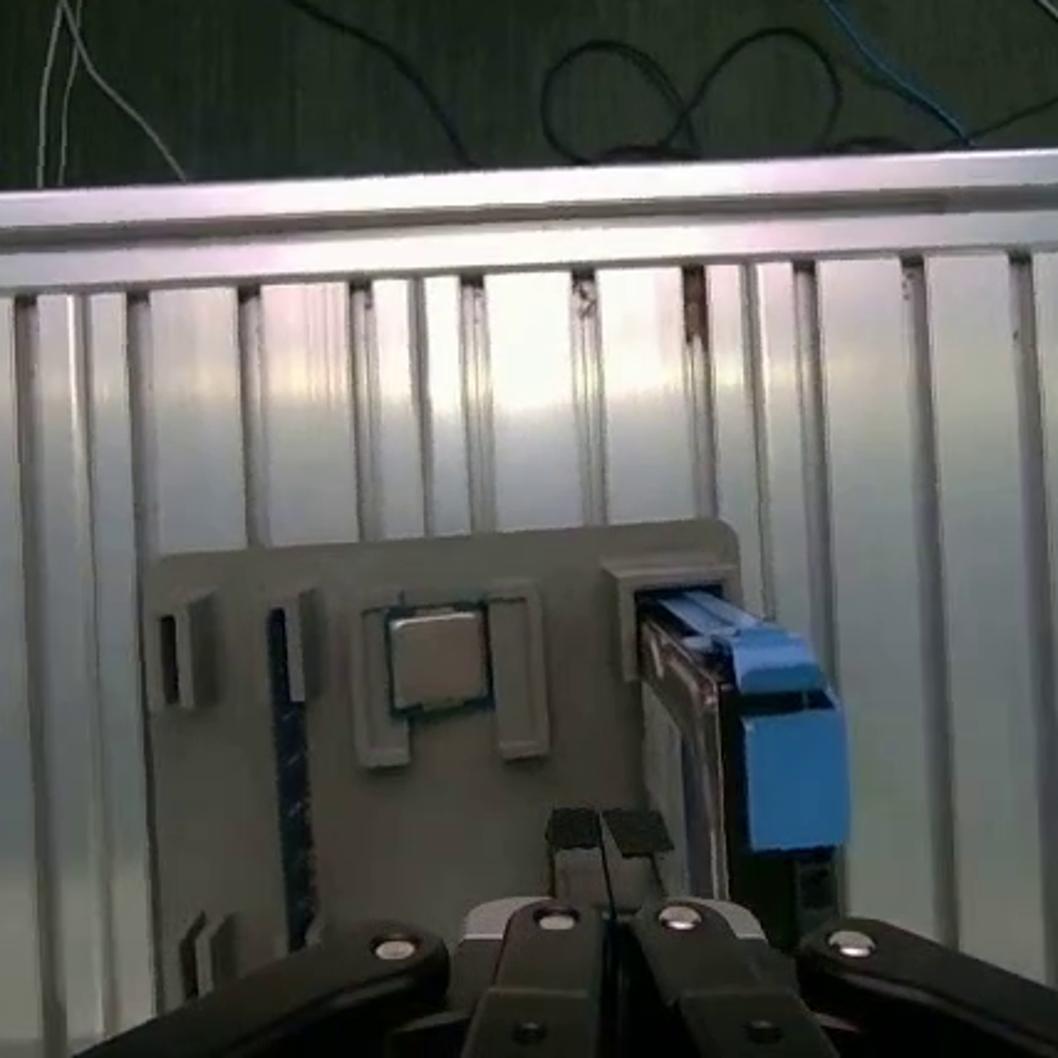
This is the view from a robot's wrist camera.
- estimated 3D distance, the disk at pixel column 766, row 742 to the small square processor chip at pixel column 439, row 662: 162 mm.
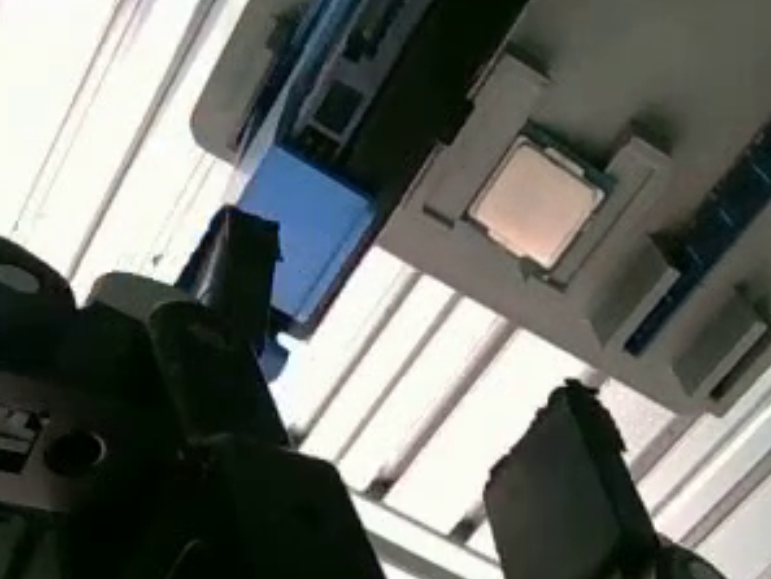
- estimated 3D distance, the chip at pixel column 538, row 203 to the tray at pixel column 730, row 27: 75 mm.
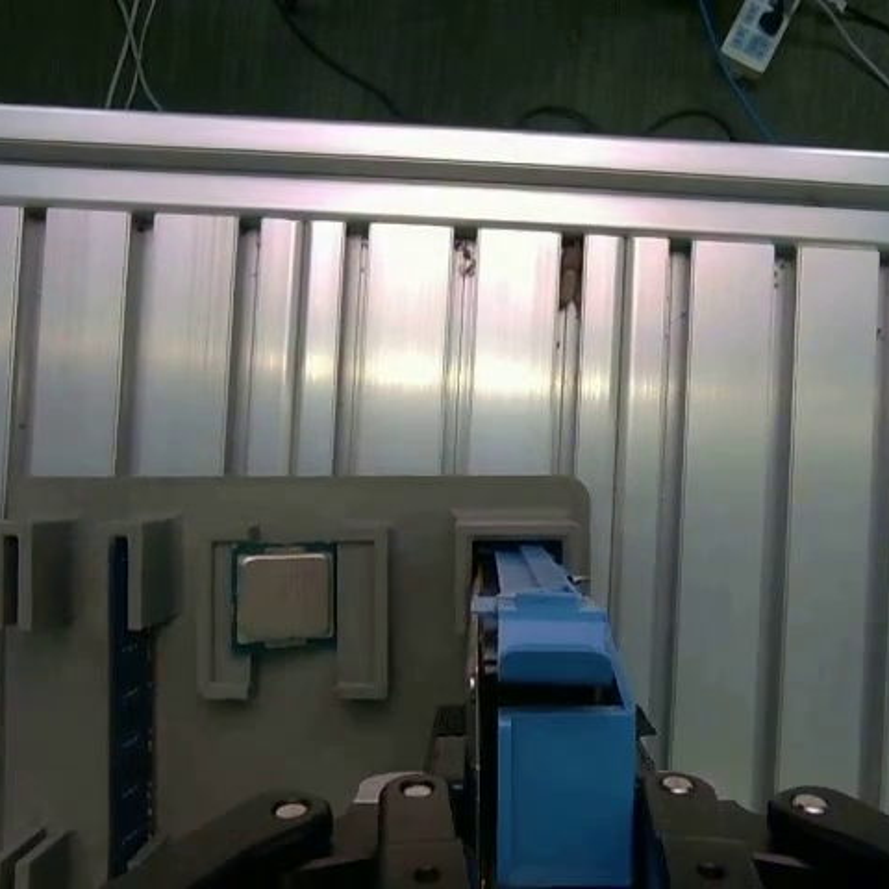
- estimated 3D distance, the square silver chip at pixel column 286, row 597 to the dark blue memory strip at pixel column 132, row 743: 71 mm.
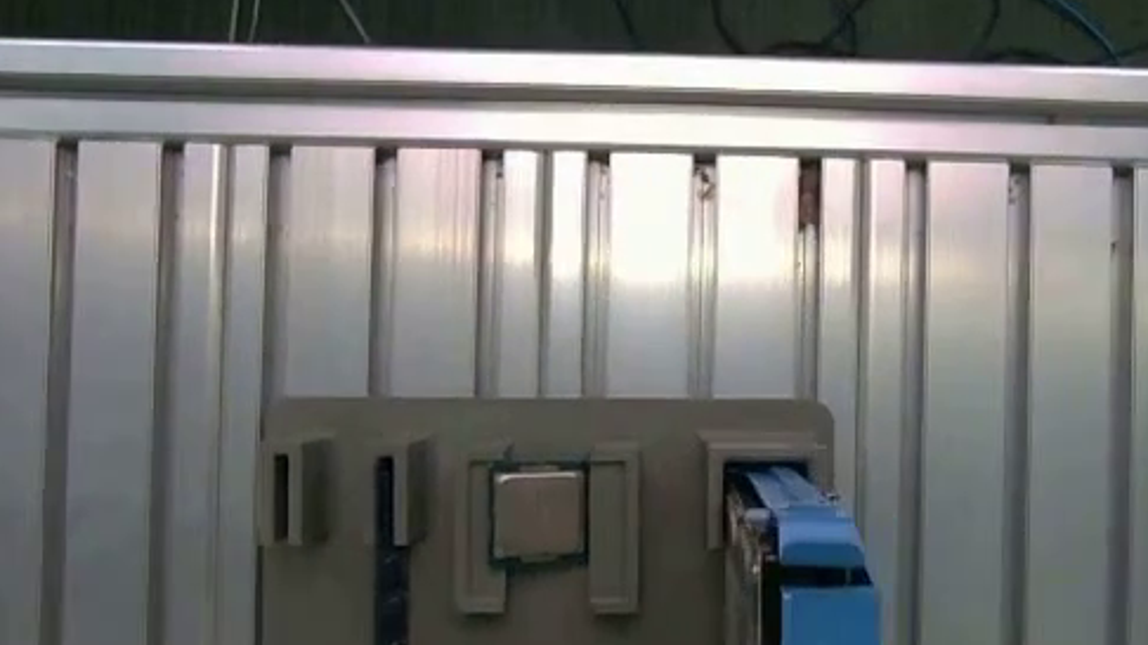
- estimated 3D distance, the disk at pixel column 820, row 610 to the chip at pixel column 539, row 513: 162 mm.
